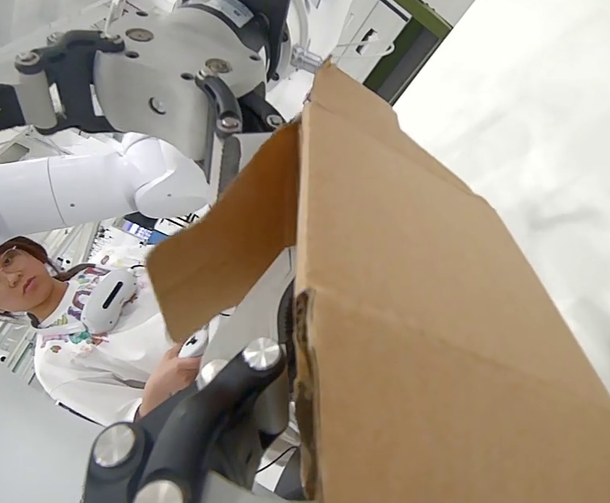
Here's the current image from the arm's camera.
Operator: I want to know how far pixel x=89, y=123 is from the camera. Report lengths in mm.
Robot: 180 mm.
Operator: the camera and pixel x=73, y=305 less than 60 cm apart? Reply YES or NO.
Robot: NO.
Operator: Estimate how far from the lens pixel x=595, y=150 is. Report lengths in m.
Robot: 0.248 m.
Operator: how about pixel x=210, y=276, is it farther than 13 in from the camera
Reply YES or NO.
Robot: NO.
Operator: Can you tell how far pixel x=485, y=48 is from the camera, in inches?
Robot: 16.2 in.
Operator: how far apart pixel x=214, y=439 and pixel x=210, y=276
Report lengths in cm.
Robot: 9.7 cm.
